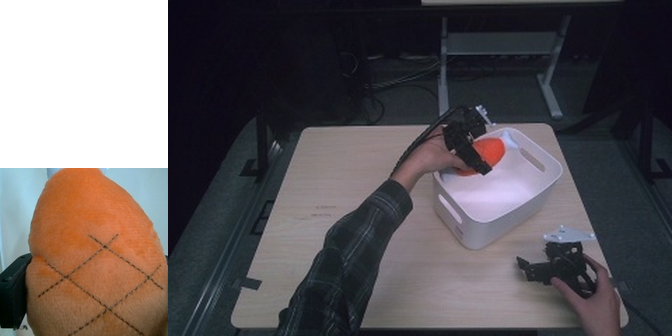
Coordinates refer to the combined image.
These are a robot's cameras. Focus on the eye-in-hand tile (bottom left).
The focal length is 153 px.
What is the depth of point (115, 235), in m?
0.07
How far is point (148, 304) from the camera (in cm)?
6.4
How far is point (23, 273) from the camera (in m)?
0.07
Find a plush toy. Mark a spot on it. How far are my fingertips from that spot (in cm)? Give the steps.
Where the fingertips would meet: pixel (93, 262), depth: about 11.4 cm
Plush toy: pixel (93, 220), depth: about 6.8 cm
Ahead = object depth - fingertip depth = 6.8 - 11.4 = -4.6 cm
Right of the fingertips: about -0.4 cm
Down from the fingertips: about -2.1 cm
Straight-line distance = sqrt(ahead^2 + right^2 + down^2) = sqrt((-4.6)^2 + (-0.4)^2 + (-2.1)^2) = 5.1 cm
